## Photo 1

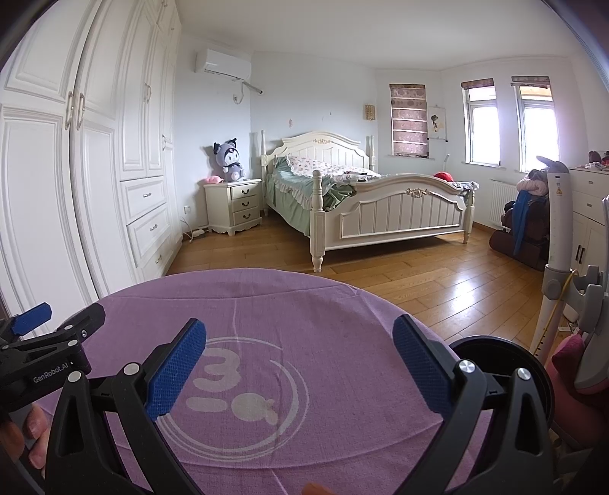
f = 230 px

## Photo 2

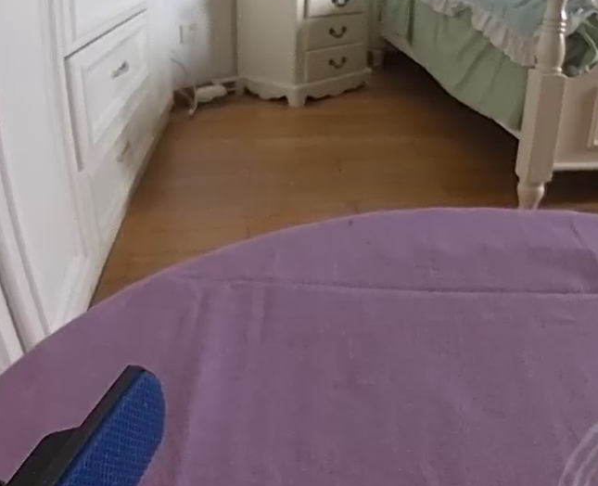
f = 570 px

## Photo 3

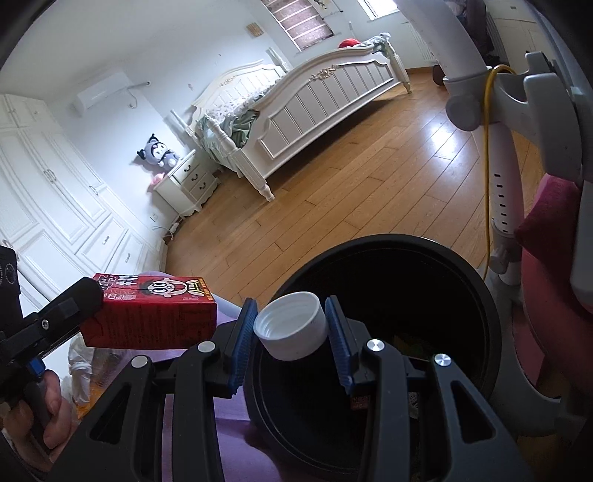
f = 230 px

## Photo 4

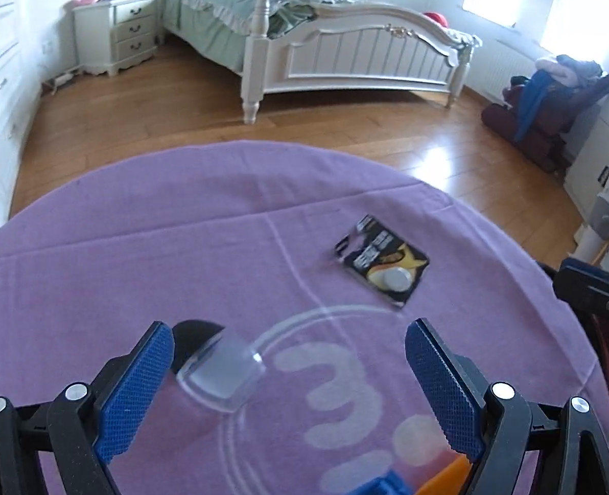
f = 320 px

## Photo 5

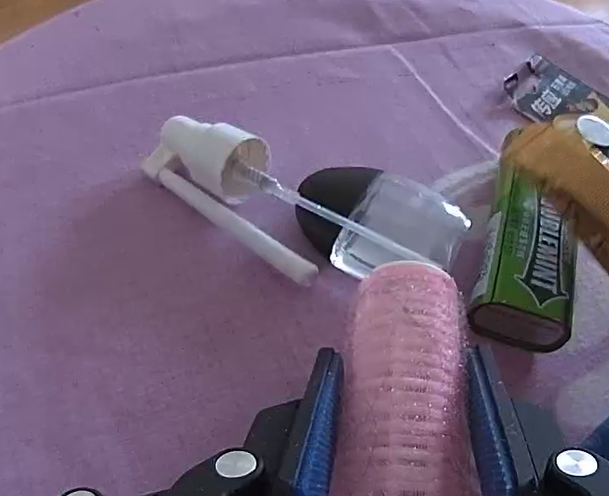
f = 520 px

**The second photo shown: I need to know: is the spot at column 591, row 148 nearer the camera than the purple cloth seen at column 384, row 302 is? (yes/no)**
no

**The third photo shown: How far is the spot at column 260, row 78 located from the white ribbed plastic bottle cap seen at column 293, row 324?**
381.3 centimetres

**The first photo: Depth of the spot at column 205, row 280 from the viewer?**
37.5 centimetres

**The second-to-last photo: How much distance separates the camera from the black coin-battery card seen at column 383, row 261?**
22.5 centimetres

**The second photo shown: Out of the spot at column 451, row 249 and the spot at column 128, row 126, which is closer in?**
the spot at column 451, row 249

